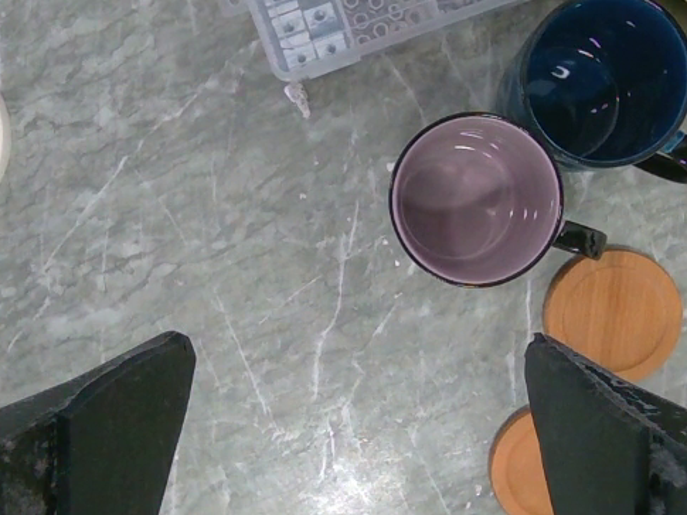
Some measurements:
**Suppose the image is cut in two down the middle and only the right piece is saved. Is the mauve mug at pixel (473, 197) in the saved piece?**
Yes

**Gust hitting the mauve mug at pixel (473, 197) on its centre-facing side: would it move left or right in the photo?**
Right

